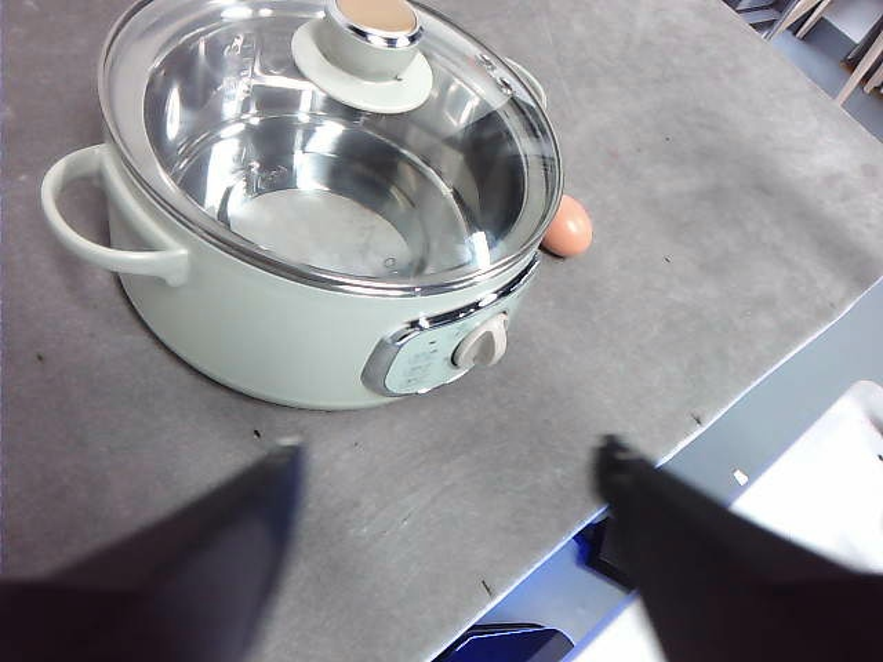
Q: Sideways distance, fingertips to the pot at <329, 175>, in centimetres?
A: left by 9cm
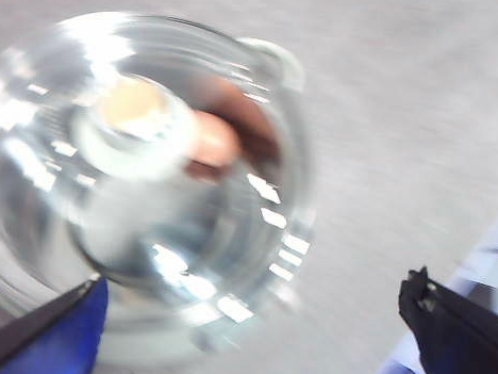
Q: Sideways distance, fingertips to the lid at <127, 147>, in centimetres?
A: left by 8cm
